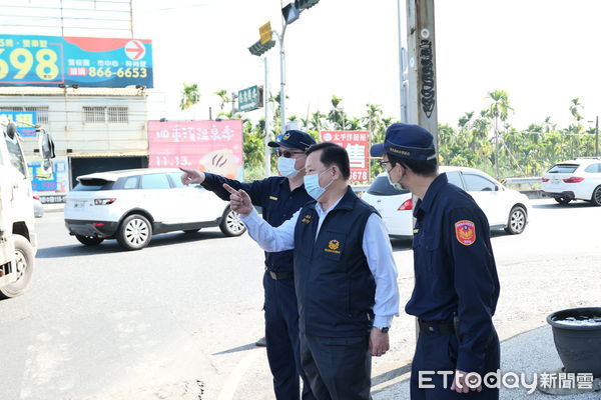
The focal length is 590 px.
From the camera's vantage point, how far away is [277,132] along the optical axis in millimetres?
45312

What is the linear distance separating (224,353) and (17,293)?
3.91m

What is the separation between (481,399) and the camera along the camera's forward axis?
234 centimetres

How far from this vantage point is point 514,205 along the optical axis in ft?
41.2

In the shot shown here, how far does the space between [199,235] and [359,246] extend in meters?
11.1

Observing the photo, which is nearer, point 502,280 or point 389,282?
point 389,282

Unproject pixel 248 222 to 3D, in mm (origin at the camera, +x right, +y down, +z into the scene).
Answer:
(-290, 127, 3320)

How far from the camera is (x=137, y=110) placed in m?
34.1

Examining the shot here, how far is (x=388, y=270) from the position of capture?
2822mm

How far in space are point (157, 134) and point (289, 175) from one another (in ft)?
91.1

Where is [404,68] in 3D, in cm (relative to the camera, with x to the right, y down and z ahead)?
(251, -319, 1427)

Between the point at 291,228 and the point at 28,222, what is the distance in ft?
20.1

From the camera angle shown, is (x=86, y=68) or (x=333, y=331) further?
(x=86, y=68)

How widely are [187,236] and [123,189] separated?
2.25 m

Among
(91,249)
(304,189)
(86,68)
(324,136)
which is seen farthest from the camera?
(86,68)

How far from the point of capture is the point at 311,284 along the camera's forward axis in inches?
114

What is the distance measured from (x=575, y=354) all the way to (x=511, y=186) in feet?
80.7

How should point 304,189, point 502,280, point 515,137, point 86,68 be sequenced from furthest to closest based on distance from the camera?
point 86,68 > point 515,137 > point 502,280 > point 304,189

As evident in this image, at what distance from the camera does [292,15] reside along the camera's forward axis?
1380 cm

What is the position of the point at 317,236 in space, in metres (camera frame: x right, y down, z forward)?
(0.08, 0.18, 2.94)

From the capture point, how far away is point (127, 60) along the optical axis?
3384 cm

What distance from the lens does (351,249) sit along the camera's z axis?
9.27 ft

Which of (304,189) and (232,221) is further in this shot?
(232,221)
